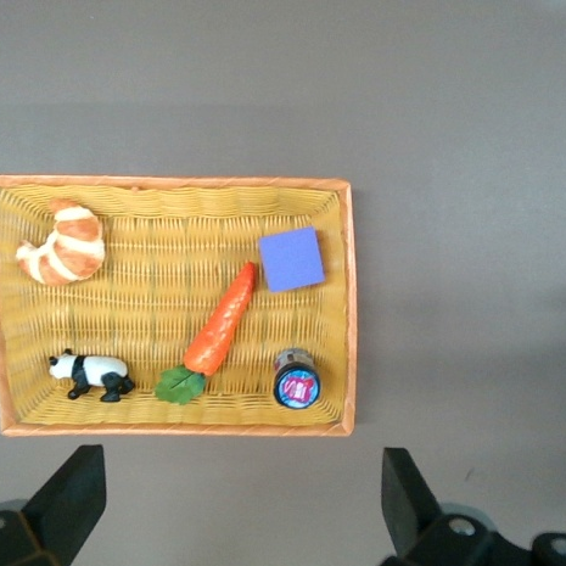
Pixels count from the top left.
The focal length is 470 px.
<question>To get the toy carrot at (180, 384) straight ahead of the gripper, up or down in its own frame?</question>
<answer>Down.</answer>
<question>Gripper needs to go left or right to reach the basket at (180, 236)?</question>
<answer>Left.</answer>
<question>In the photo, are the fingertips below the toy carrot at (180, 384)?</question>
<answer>Yes.</answer>
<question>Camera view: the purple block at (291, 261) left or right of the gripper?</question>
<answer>Right.</answer>
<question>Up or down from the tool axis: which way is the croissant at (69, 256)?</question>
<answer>Up.</answer>
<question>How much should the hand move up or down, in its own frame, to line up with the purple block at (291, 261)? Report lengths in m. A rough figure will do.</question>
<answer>0.07 m up.</answer>
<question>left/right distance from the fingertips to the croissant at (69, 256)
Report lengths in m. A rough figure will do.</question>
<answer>0.21 m left.</answer>
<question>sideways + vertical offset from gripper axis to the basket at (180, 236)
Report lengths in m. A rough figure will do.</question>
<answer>0.10 m left, then 0.10 m up.</answer>
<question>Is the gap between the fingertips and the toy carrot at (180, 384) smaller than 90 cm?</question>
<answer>Yes.</answer>
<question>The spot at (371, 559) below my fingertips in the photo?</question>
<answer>Yes.</answer>
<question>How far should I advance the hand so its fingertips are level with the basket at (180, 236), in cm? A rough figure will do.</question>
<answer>Around 41 cm.</answer>
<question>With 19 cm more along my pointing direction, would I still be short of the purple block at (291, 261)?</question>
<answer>Yes.</answer>
